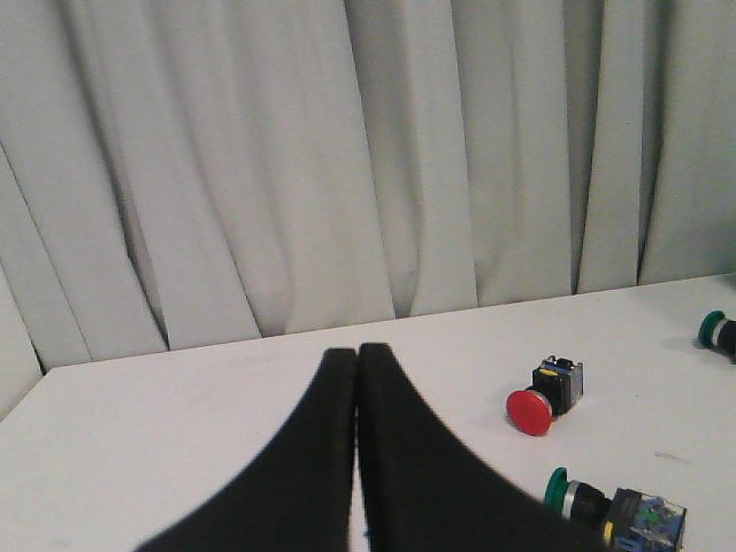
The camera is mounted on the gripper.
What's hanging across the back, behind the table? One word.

Curtain

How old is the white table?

Can't tell from the photo.

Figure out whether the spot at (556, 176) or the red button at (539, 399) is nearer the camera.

red button at (539, 399)

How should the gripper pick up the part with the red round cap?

Grip it gently by the sides of its black body and keep the jaws off the red cap so it doesn't get pressed.

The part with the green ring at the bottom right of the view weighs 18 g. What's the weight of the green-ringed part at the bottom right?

It weighs 18 g.

